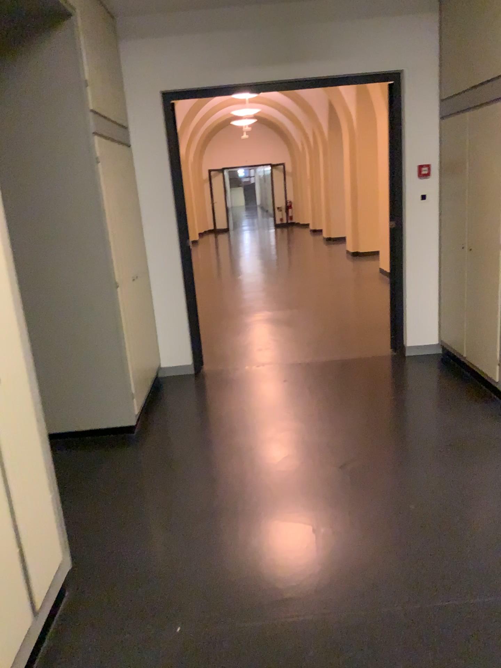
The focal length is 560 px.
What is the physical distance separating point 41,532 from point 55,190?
6.57 ft

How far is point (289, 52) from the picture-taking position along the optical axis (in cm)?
411

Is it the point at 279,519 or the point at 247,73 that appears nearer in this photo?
the point at 279,519

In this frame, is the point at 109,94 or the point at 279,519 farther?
the point at 109,94

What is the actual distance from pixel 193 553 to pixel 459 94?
3277 millimetres

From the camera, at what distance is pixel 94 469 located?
3117 millimetres

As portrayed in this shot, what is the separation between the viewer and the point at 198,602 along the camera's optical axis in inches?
81.2

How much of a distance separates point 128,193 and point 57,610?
2.94 m

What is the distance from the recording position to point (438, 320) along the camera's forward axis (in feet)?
14.2

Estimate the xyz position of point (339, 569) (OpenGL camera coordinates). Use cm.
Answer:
(35, -95, -219)

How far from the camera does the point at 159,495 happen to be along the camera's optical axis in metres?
2.81

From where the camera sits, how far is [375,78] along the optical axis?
4129mm

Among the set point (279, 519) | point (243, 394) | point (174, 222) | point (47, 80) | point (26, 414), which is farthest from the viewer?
point (174, 222)

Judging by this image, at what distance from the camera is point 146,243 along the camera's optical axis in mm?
4289

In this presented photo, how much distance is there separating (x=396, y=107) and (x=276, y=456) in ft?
9.26

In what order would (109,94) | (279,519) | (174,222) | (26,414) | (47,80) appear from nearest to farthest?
(26,414)
(279,519)
(47,80)
(109,94)
(174,222)

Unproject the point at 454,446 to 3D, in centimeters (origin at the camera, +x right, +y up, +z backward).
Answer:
(113, -66, -307)

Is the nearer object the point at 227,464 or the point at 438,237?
the point at 227,464

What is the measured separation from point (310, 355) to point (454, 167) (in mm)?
1882

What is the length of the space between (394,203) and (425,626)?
3.31m

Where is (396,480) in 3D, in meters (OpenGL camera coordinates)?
(0.73, -0.77, -2.78)

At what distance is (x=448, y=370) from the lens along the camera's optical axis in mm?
4297

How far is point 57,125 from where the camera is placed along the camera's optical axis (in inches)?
122
